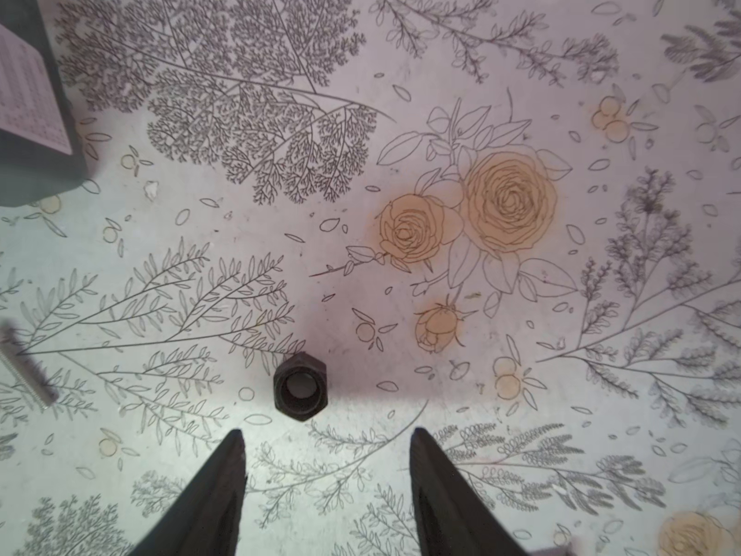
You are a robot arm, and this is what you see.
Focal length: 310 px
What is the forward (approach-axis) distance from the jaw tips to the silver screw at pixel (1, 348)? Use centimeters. 3.8 cm.
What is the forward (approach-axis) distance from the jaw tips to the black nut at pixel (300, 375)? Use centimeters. 3.1 cm.
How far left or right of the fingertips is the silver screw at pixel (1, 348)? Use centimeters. 13.6 cm left.
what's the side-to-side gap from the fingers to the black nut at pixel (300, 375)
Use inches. 0.5 in left.
